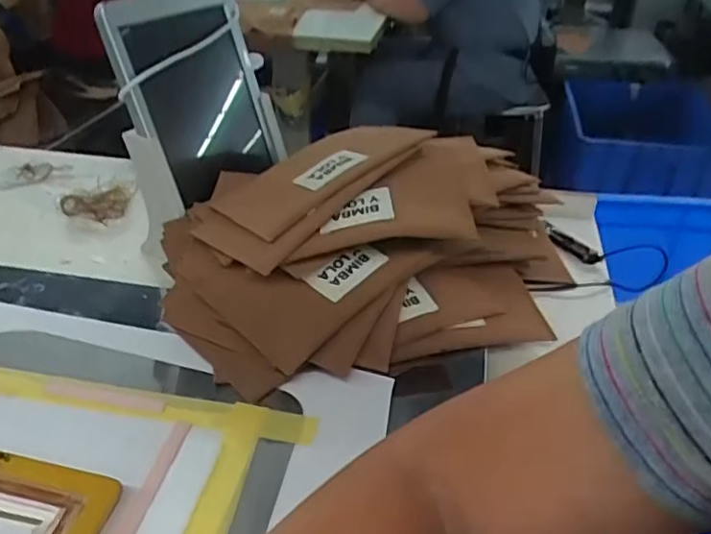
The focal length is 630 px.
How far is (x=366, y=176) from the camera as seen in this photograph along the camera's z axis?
1.683 ft

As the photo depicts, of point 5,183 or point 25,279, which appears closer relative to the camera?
point 25,279

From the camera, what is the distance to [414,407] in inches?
22.53

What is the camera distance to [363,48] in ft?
6.010

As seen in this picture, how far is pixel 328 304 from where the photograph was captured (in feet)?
1.546

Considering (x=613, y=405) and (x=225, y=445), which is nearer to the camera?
(x=613, y=405)

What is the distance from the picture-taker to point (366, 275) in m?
0.482

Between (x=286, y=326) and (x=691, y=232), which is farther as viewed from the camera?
(x=691, y=232)

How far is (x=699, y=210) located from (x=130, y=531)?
0.776m

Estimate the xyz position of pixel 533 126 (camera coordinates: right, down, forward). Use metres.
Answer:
(0.661, -0.522, 2.385)

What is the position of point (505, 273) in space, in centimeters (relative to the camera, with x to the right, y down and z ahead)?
(13.2, 0.6, 56.7)

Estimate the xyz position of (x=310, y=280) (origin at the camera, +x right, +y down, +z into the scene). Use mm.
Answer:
(-35, 11, 481)

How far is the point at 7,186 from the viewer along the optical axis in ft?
2.458

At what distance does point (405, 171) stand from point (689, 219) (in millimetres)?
496

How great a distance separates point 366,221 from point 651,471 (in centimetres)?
29.5

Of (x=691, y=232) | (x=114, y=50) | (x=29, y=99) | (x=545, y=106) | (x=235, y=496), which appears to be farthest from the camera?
(x=545, y=106)

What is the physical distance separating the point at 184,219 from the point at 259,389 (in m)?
0.204

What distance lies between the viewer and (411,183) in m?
0.506

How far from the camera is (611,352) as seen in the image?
24.4 cm

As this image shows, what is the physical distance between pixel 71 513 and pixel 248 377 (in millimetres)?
144

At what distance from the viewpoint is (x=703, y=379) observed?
21.8cm

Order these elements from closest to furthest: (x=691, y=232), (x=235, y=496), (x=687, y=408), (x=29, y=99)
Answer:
1. (x=687, y=408)
2. (x=235, y=496)
3. (x=691, y=232)
4. (x=29, y=99)

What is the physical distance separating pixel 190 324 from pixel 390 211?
178 mm
